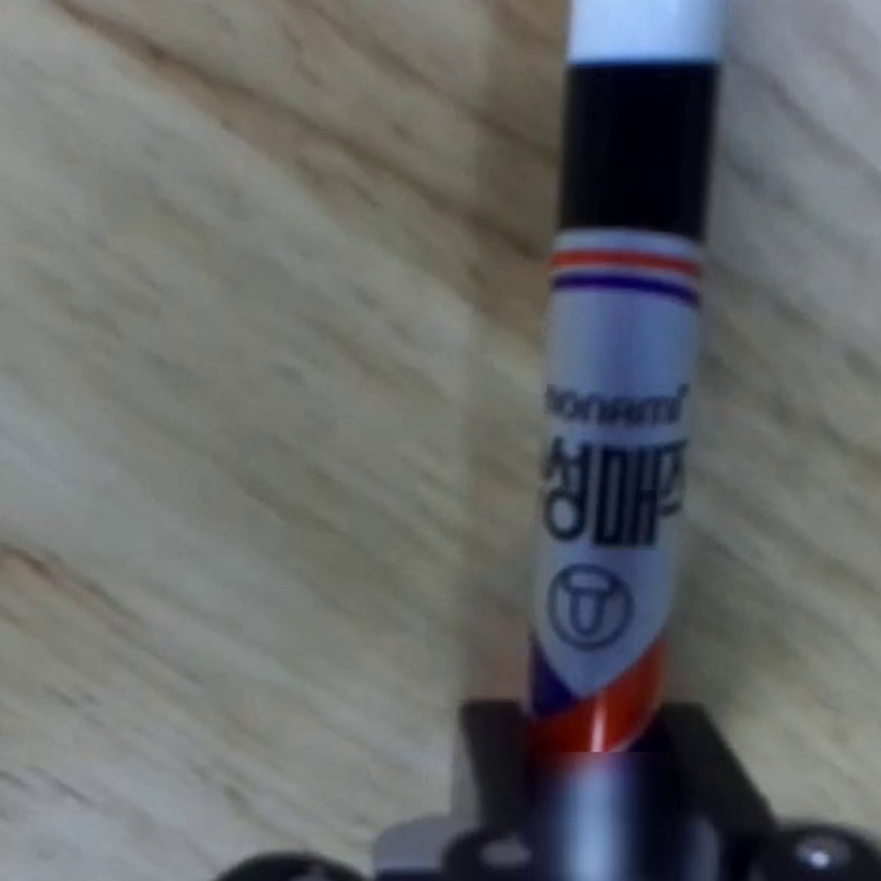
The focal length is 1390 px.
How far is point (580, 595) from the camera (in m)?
0.15
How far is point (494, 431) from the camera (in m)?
0.16
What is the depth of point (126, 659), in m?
0.17
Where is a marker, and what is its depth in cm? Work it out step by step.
Position in the image: (616, 487)
Edges: (547, 358), (695, 369)
Size in pixels = √((695 − 547)² + (369 − 358)²) = 148 px
True size ≈ 1.5 cm
Depth = focal length × true size ÷ size in pixels = 1390 × 1.5 ÷ 148 = 14.1 cm
